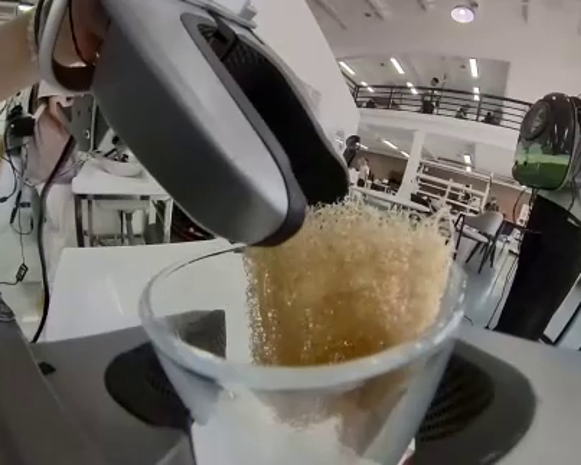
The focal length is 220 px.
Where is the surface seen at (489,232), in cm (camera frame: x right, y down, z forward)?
(215.8, 6.1, 183.7)

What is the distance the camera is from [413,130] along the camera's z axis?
16.270ft

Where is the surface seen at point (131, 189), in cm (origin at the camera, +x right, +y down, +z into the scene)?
(-73.6, -18.0, 88.7)

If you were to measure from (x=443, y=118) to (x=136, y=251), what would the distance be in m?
6.361

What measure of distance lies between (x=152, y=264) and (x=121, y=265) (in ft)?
0.222

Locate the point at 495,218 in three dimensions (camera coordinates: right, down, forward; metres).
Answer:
(2.201, -0.095, 1.778)

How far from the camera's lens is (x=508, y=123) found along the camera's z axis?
3.324 meters

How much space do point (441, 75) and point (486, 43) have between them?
2.153m

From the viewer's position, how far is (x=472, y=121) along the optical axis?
3776mm

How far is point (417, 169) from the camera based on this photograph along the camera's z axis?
520.5cm

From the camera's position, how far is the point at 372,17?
4495 millimetres

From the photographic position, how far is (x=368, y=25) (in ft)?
15.670

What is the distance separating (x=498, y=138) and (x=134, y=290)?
6335mm

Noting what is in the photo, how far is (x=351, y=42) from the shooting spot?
5.510 m

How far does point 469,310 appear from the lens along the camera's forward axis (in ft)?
4.429

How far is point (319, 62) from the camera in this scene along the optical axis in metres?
2.886
